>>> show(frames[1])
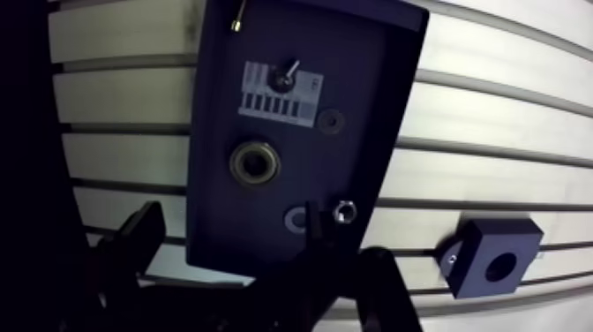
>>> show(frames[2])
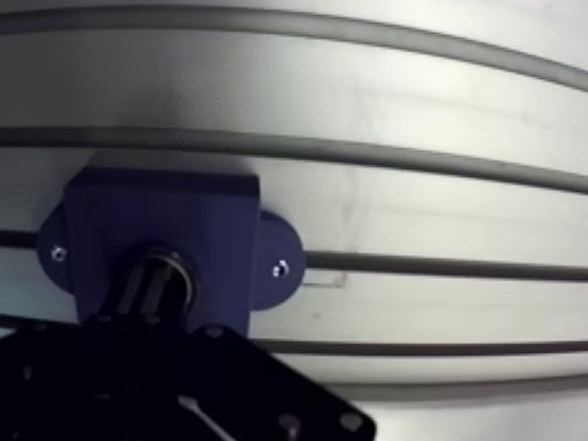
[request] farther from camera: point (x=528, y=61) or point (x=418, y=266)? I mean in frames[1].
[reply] Point (x=418, y=266) lies farther out.
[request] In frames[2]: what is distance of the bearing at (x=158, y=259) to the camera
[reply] 17.3cm.
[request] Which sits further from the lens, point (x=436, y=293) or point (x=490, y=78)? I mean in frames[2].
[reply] point (x=436, y=293)
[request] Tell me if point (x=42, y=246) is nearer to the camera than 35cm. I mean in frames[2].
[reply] Yep
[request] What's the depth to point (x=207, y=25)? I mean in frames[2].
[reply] The depth is 17.6cm.
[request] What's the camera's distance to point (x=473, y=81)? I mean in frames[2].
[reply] I'd estimate 18.8cm.
